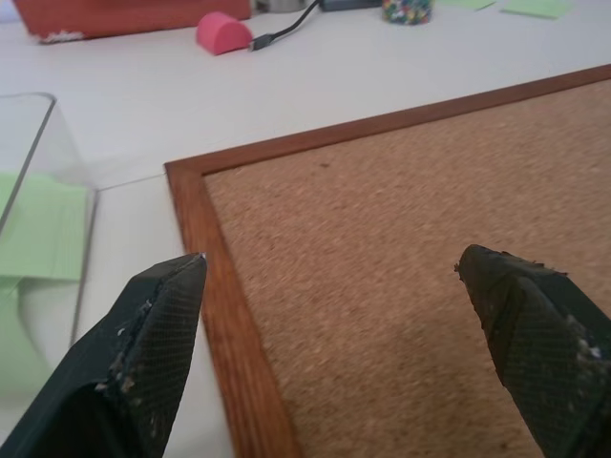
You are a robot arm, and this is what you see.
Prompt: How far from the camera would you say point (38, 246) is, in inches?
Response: 6.4in or so.

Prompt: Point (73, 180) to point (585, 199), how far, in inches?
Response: Straight line: 10.8in.

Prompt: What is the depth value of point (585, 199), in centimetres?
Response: 18.1cm, roughly.

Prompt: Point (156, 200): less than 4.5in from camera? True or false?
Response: False

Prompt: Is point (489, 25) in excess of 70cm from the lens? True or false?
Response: False

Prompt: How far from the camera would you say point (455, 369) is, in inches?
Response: 4.8in, roughly.

